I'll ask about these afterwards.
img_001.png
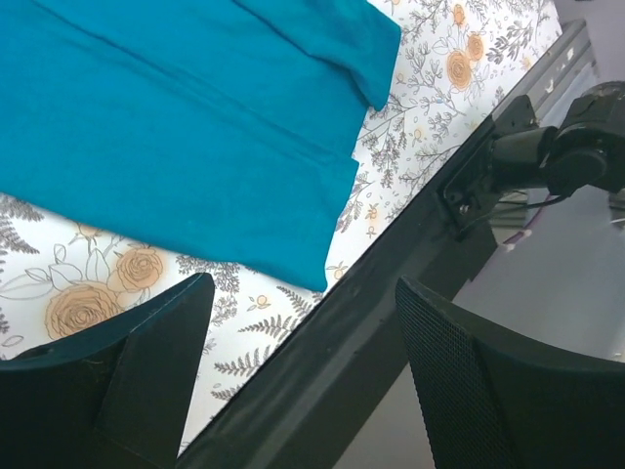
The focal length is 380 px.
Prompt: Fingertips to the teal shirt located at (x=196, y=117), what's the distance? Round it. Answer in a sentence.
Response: From the end effector fingertips to the teal shirt located at (x=196, y=117) it is 16 cm.

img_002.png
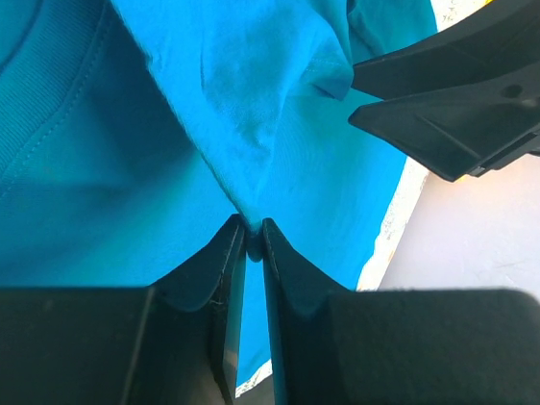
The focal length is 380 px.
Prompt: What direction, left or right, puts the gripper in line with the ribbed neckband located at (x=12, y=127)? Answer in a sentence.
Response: The ribbed neckband located at (x=12, y=127) is positioned to the gripper's left.

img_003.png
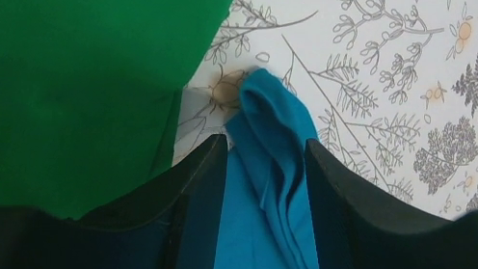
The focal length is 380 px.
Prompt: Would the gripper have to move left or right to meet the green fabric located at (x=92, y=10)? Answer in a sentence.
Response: Aligning the TCP with the green fabric located at (x=92, y=10) requires a shift to the left.

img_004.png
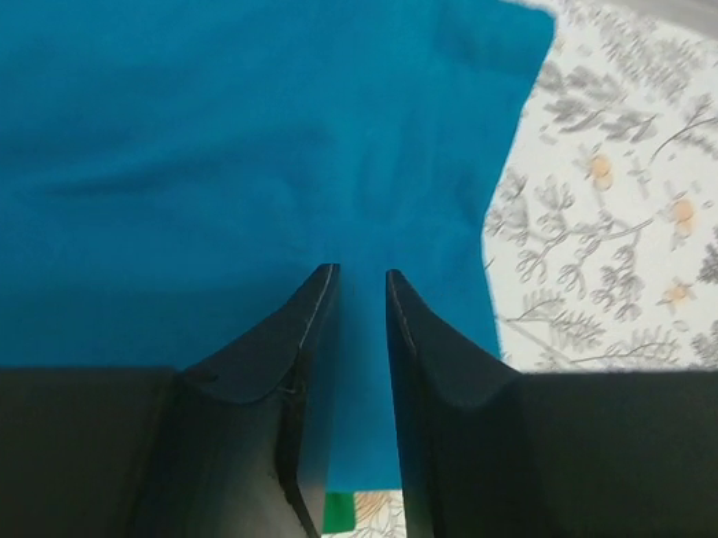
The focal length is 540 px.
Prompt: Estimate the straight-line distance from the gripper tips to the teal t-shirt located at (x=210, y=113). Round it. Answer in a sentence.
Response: The teal t-shirt located at (x=210, y=113) sits 7 cm from the gripper's fingertips.

